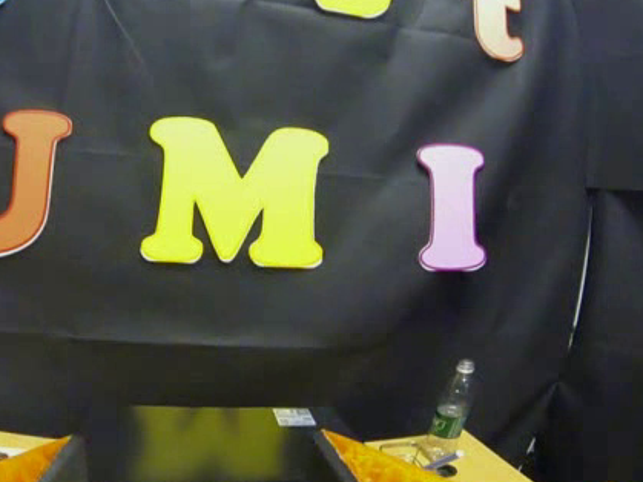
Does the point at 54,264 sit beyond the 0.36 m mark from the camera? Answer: Yes
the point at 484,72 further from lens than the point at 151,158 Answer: Yes
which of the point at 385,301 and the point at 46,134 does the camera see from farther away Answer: The point at 385,301
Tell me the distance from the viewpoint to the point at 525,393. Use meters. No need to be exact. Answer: ~1.09 m
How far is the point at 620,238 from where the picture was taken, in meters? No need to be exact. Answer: ~0.99 m
